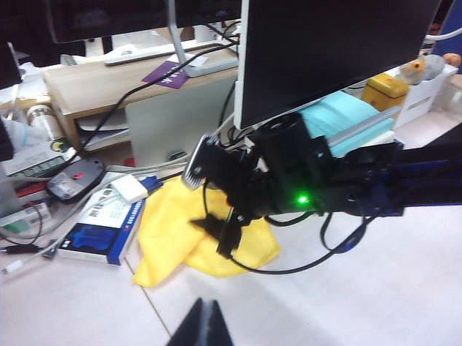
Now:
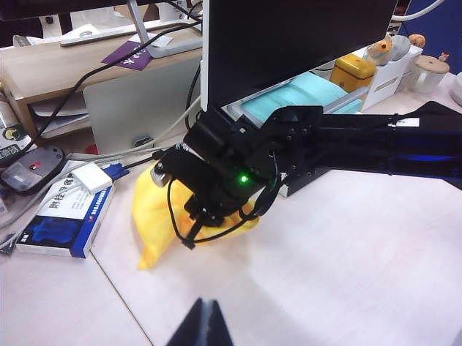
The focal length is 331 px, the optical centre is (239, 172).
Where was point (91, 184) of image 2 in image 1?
[128, 195]
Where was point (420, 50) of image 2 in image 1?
[456, 69]
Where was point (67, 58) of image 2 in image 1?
[111, 77]
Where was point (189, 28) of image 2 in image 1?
[225, 48]
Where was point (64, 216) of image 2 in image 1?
[103, 224]
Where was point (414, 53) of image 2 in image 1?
[449, 72]
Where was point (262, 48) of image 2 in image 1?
[294, 69]
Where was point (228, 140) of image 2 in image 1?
moved
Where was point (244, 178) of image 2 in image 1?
moved
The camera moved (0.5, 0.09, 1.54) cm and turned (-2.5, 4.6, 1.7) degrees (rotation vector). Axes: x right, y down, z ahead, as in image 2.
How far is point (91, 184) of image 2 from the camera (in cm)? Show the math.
In image 1: (128, 195)
Lens distortion: small
Without the rotation = (128, 195) rotated by (2.5, -4.6, -1.7) degrees = (98, 185)
Shift in x = 98 − 91 = 7 px, too small to triangulate
Depth by eye ≈ 55.5 cm
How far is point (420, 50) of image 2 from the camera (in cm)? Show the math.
In image 1: (456, 69)
Lens distortion: small
Without the rotation = (456, 69) rotated by (2.5, -4.6, -1.7) degrees = (419, 52)
Shift in y = 52 − 50 = 2 px, too small to triangulate
Depth by eye ≈ 89.4 cm
